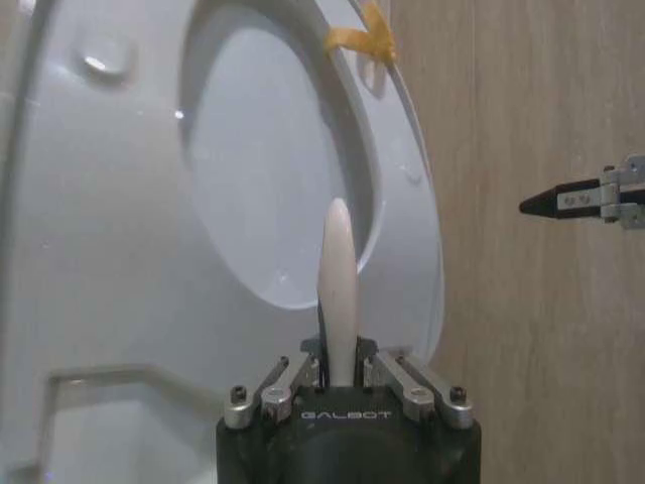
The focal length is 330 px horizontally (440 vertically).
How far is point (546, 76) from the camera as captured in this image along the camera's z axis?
2.001 ft

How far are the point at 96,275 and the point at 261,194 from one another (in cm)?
15.3

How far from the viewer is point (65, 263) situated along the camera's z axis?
0.632 ft

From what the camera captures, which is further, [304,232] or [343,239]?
[304,232]

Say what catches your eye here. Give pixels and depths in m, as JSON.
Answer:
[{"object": "lid", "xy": [273, 182], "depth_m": 0.332}]

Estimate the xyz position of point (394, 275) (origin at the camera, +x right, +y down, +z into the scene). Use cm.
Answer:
(6.9, 2.2, 32.3)

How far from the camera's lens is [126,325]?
20.5 cm

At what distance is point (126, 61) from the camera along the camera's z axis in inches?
8.92

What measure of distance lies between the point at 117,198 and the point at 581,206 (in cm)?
32.4

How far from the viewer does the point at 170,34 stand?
0.25 m

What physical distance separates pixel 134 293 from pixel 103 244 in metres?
0.03

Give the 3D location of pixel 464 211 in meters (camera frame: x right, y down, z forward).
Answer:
(0.283, -0.053, 0.662)

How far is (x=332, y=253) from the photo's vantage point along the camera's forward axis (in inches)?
6.95

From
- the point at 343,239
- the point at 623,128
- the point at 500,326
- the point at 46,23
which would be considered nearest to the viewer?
the point at 343,239

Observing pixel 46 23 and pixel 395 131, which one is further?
pixel 395 131

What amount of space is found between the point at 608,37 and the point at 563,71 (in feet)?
0.21

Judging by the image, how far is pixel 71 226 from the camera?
19.6 centimetres

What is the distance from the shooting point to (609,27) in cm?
53.6
